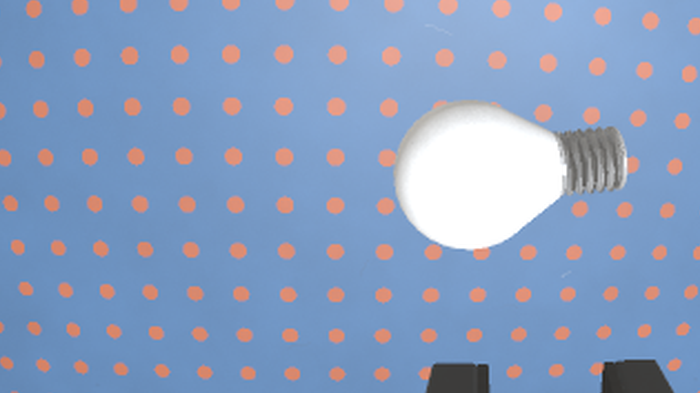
> Can you tell how far the bulb located at (496, 172) is from the camera? No need to be exact.
It's 24 centimetres away.
> Now determine: the spot at (278, 18) or the spot at (207, 314), which is farther from the camera?
It's the spot at (207, 314).
> what depth is the spot at (410, 387) at
No need to be exact.
The spot at (410, 387) sits about 34 centimetres away.
> Work out how far the spot at (85, 81) is from the bulb located at (496, 172). No need to be exact.
About 17 centimetres.
> Depth estimate for the spot at (85, 81), please. No need to be exact.
Estimated at 29 centimetres.
> If you stretched a string from the spot at (207, 314) straight to the spot at (507, 67), how long would it be? No need to be exact.
Roughly 17 centimetres in a straight line.
> The spot at (407, 260) to the spot at (278, 18), how far? No need to be exact.
Just about 12 centimetres.
> Give me the range from the camera to the spot at (83, 18). No need to be exact.
Approximately 28 centimetres.
